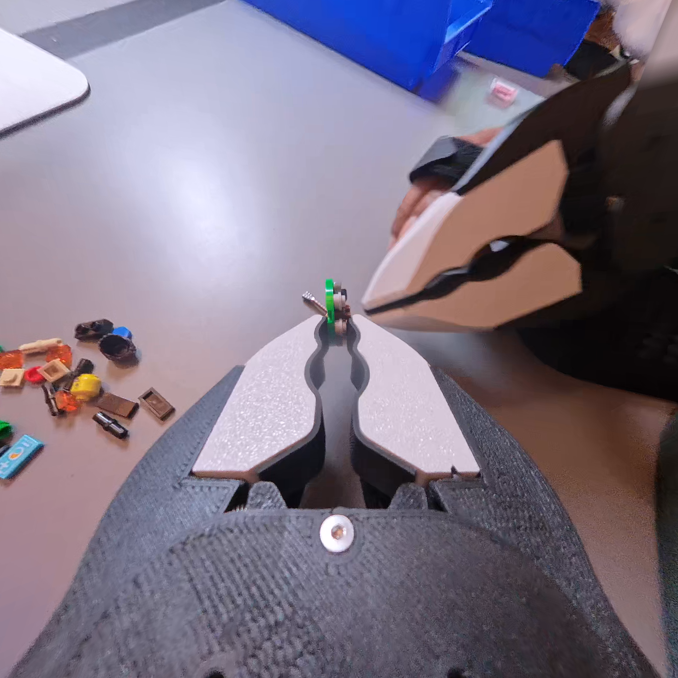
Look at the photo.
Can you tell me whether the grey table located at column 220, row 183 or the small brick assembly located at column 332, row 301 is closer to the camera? small brick assembly
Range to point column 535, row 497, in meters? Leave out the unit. 0.060
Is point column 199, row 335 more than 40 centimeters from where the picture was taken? Nope
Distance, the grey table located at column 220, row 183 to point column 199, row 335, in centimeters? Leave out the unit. 12.7
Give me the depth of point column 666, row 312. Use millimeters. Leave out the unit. 224
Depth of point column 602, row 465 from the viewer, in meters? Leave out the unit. 0.179
